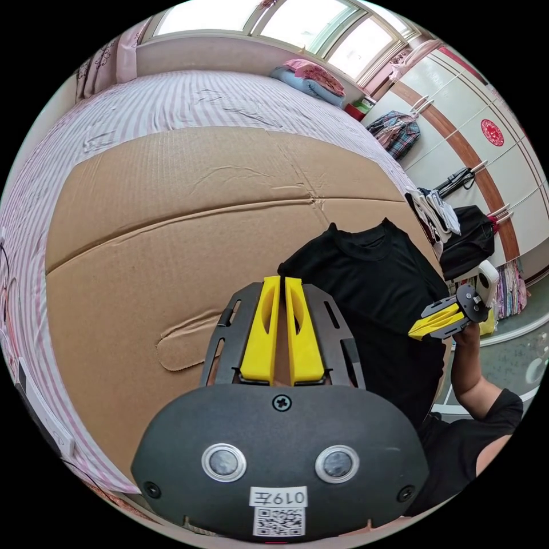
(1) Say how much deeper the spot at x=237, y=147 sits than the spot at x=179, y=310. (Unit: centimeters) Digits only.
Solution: 11.7
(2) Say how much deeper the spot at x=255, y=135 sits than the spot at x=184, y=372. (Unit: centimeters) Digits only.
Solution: 17.9
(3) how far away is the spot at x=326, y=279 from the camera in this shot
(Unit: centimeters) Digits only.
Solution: 26.9
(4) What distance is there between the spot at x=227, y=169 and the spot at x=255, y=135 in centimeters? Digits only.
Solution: 19.5
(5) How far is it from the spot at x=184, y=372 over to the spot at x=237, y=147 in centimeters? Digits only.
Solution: 44.7
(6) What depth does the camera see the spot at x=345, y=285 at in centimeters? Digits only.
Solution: 28.2
